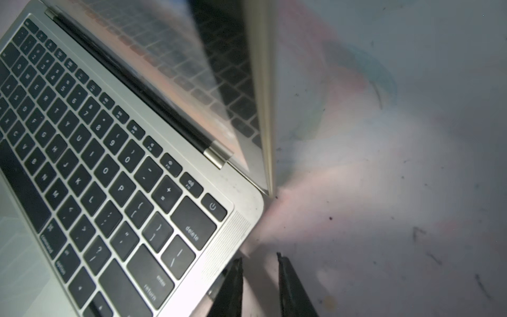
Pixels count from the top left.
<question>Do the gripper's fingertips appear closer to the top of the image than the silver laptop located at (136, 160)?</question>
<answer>no</answer>
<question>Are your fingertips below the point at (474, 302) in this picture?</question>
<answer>no</answer>
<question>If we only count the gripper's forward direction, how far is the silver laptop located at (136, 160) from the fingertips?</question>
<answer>around 1.8 in</answer>
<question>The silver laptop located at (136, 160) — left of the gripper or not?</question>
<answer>yes</answer>
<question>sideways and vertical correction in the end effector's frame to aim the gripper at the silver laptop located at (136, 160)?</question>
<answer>3.2 in left, 1.4 in up</answer>
